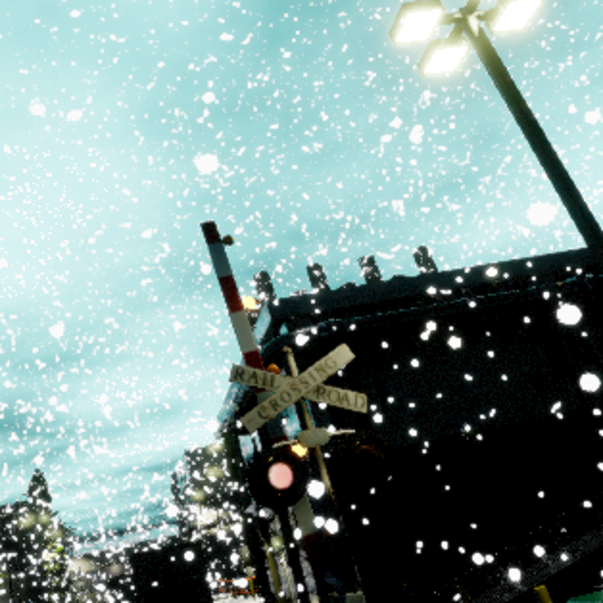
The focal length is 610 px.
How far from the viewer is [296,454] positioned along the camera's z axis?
8623 mm

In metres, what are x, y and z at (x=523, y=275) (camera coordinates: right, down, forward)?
(8.07, -1.12, 25.75)

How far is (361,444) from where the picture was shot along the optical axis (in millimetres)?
8877

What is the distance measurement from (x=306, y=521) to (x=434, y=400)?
632 inches

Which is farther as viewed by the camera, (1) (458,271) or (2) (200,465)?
(2) (200,465)

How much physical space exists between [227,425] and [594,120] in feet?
92.3

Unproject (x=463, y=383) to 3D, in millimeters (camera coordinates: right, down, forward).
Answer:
(5537, 2858, 24469)

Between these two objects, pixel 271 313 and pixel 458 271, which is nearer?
pixel 271 313

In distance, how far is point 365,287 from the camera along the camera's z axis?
24.0 meters

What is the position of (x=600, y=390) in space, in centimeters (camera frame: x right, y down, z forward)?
(1019, 303, 2501)

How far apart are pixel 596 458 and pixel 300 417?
61.3 feet

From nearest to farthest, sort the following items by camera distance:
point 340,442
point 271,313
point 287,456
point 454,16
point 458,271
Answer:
point 287,456 < point 340,442 < point 454,16 < point 271,313 < point 458,271

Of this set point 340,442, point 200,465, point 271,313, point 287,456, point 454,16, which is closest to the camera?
point 287,456

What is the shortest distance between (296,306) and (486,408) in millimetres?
7630

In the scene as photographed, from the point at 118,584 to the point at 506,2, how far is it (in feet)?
223

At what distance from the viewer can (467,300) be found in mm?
24006

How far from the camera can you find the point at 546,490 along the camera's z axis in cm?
2355

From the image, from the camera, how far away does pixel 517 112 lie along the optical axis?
9952 mm

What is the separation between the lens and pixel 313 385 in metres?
9.15

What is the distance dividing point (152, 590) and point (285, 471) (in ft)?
42.6

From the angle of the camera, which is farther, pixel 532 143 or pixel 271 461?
pixel 532 143

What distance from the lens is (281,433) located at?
29.2 ft

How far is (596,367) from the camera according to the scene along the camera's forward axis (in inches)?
999
